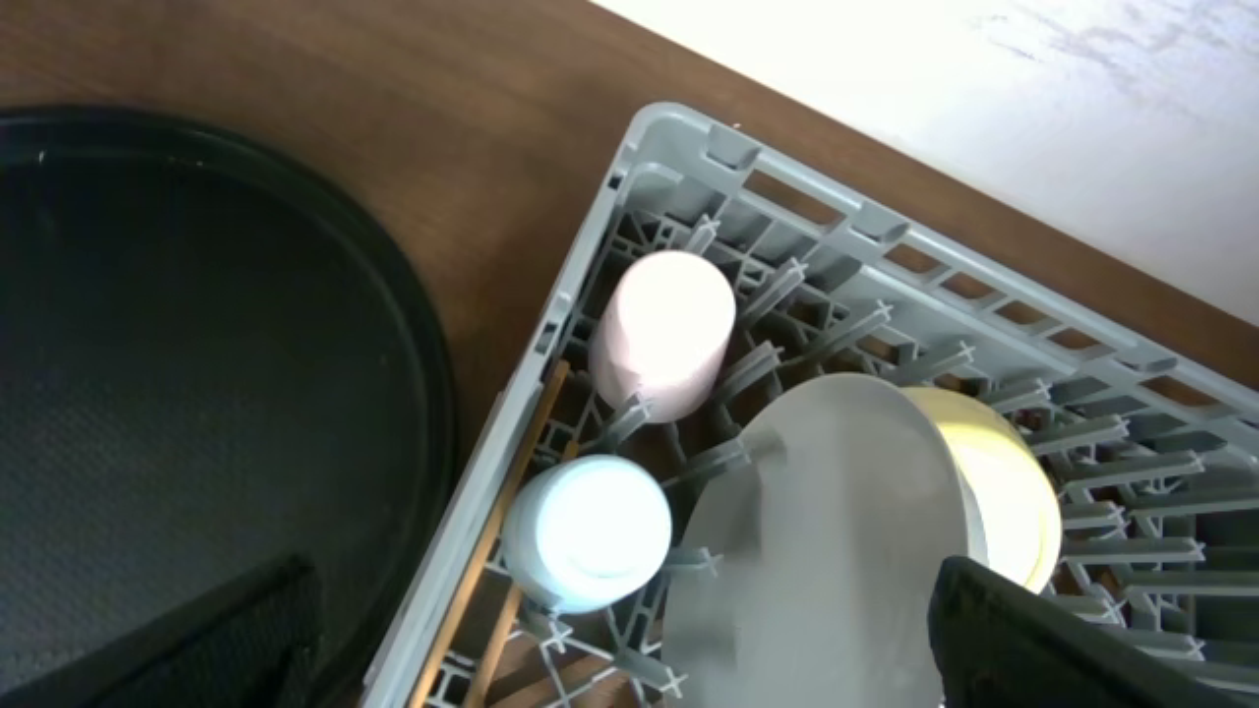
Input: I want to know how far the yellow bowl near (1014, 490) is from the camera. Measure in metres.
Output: 0.270 metres
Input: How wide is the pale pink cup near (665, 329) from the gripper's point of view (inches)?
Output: 2.4 inches
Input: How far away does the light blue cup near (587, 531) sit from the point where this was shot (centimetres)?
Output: 25.5 centimetres
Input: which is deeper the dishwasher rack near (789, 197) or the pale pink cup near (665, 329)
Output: The dishwasher rack
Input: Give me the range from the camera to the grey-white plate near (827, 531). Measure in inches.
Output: 10.9 inches
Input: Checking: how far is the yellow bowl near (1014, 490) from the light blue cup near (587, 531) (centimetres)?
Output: 18.2 centimetres
